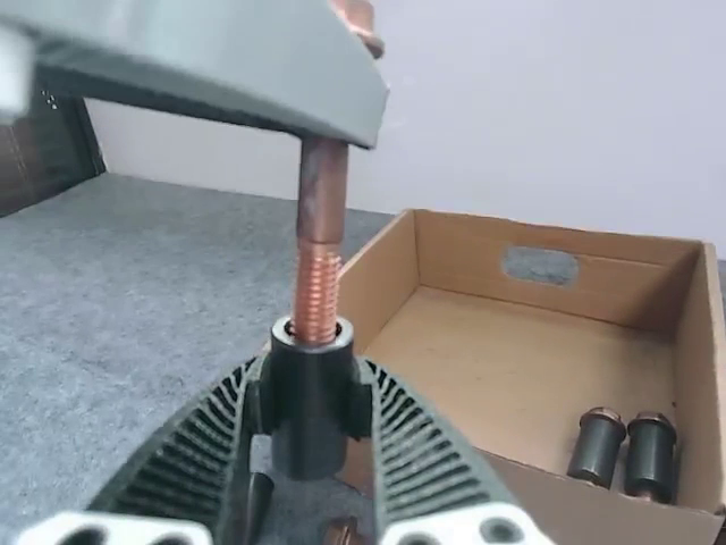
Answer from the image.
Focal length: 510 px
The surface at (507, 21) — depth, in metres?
Somewhere near 0.392 metres.
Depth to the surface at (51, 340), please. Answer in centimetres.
Roughly 39.0 centimetres.
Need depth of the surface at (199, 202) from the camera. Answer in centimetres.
63.5 centimetres.
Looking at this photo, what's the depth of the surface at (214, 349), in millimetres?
The camera is 368 millimetres from the surface at (214, 349).
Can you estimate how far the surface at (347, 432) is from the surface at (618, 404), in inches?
That's roughly 7.9 inches.
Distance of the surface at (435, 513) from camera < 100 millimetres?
yes
